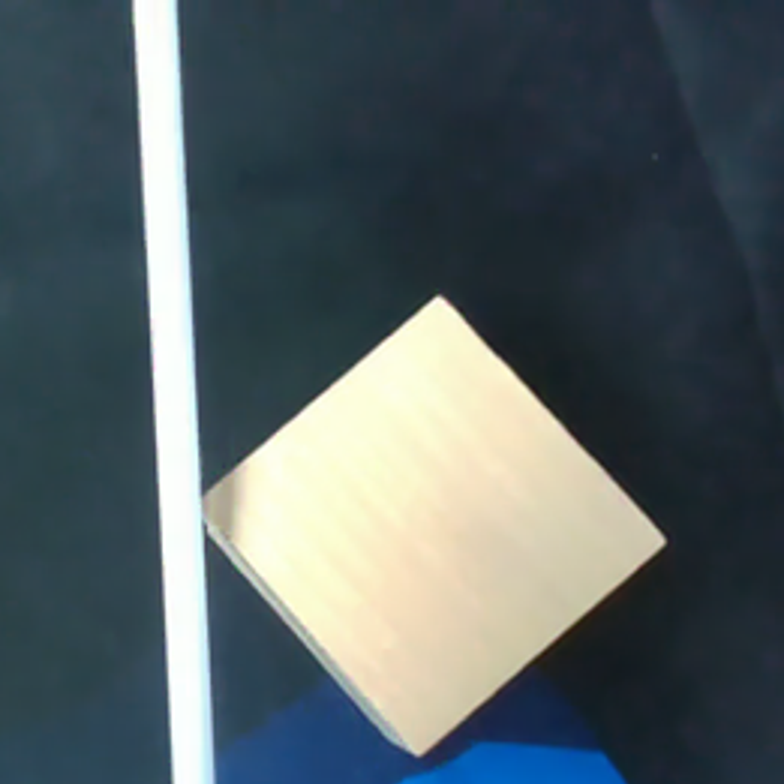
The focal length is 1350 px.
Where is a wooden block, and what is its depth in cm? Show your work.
Position in the image: (422, 521)
Edge pixels: (319, 400), (539, 654)
Apparent size = √((539 - 319)² + (654 - 400)²) = 336 px
Actual size ≈ 5.9 cm
Depth = focal length · actual size / apparent size = 1350 · 5.9 / 336 = 23.7 cm
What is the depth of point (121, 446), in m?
0.30
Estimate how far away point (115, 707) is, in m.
0.29
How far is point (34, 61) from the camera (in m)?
0.31
